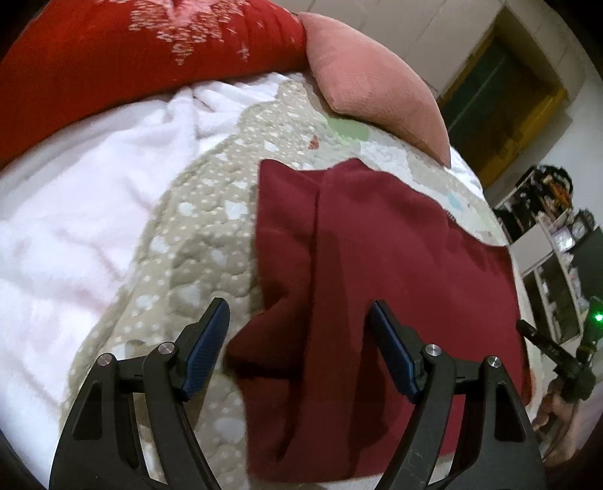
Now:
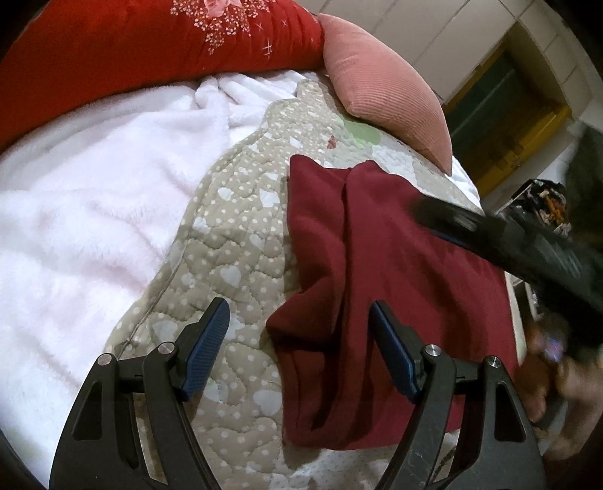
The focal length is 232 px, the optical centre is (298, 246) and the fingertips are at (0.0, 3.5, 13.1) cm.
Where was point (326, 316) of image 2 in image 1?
[286, 340]
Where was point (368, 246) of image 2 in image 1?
[341, 254]
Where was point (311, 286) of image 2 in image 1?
[271, 306]
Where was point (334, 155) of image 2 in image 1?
[316, 156]
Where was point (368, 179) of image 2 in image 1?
[347, 179]
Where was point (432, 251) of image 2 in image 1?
[425, 251]
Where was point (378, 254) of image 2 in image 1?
[354, 262]
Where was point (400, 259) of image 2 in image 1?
[384, 263]
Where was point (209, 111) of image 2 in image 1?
[176, 123]
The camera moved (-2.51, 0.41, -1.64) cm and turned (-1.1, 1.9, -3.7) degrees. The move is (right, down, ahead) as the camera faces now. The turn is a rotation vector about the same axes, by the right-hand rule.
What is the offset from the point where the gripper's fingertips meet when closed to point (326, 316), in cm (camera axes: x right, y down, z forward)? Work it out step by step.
In image 1: (286, 340)
Lens distortion: small
Without the rotation = (286, 340) rotated by (1.1, -1.9, 3.7) degrees = (273, 334)
Shift in x = 273 - 326 = -53 px
Pixels from centre = 273 - 298 = -25 px
Depth = (focal length * move right - pixels from centre * move ahead) / shift = (232 * (-2.51) - (-25) * (-1.64)) / (-53) = (-582.32 - 41) / (-53) = -623.32 / (-53) = 11.8 cm
Right of the camera ≈ 1.5 cm
Down from the camera ≈ 3.7 cm
From the fingertips = (right, down, depth) - fingertips = (1.5, 3.7, 11.8) - (0.0, 3.5, 13.1) = (1.5, 0.2, -1.3) cm
Is that point where the fingertips would close? yes
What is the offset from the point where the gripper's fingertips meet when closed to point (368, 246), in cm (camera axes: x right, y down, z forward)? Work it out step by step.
In image 1: (341, 254)
Lens distortion: small
Without the rotation = (341, 254) rotated by (1.1, -1.9, 3.7) degrees = (333, 252)
Shift in x = 333 - 368 = -35 px
Pixels from centre = 333 - 298 = 35 px
Depth = (focal length * move right - pixels from centre * move ahead) / shift = (232 * (-2.51) - 35 * (-1.64)) / (-35) = (-582.32 - (-57.4)) / (-35) = -524.92 / (-35) = 15.0 cm
Right of the camera ≈ 4.7 cm
Down from the camera ≈ 0.0 cm
From the fingertips = (right, down, depth) - fingertips = (4.7, 0.0, 15.0) - (0.0, 3.5, 13.1) = (4.7, -3.5, 1.9) cm
Is that point where the fingertips would close? no
